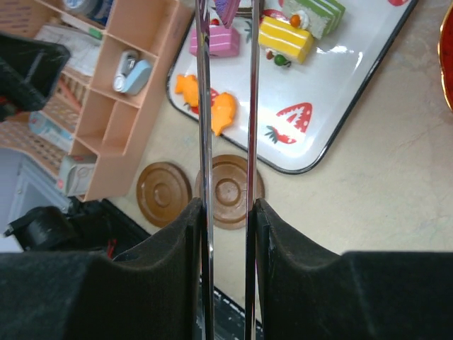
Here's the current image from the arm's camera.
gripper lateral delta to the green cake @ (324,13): 11 cm right.
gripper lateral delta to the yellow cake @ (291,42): 7 cm right.
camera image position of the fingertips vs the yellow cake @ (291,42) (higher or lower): Lower.
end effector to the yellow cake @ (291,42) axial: 25 cm.
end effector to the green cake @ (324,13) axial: 25 cm.
